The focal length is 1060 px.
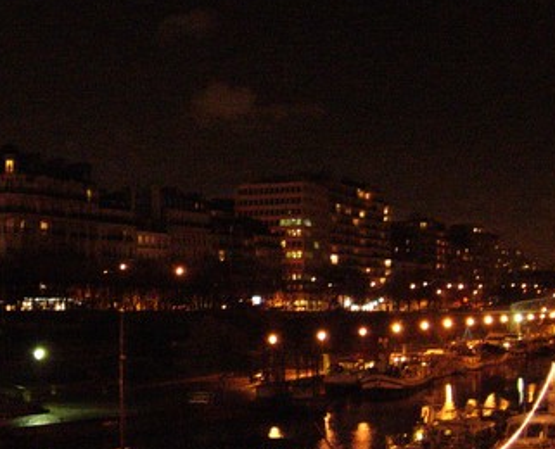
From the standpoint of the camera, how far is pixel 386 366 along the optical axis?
6210cm

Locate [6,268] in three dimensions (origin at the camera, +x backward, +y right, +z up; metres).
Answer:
(-77.15, -19.95, -3.24)

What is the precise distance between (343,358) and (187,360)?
40.7 ft

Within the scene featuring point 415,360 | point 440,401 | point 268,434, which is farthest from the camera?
point 415,360

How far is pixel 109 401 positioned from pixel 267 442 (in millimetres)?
13644

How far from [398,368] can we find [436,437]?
2773 centimetres

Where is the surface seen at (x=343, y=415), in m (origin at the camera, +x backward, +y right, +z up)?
(-50.07, 3.10, -9.03)

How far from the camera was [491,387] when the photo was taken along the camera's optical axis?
63703mm

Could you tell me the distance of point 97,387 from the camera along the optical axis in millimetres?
57480

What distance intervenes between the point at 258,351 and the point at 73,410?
87.9 ft

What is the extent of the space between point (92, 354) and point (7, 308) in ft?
39.5

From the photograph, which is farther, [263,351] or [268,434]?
[263,351]

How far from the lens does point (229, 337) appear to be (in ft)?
252

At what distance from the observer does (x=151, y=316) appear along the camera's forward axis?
76.0 m

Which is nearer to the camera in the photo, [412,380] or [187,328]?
[412,380]

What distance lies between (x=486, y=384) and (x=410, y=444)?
109ft

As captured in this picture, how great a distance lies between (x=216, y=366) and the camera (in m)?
71.1

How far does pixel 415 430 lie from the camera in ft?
131

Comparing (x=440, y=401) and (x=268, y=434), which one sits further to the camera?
(x=440, y=401)

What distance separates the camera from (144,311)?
7809 centimetres

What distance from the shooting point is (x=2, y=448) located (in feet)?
123

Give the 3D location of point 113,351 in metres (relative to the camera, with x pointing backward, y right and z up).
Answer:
(-68.79, -10.74, -8.31)

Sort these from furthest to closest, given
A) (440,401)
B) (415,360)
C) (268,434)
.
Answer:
(415,360), (440,401), (268,434)
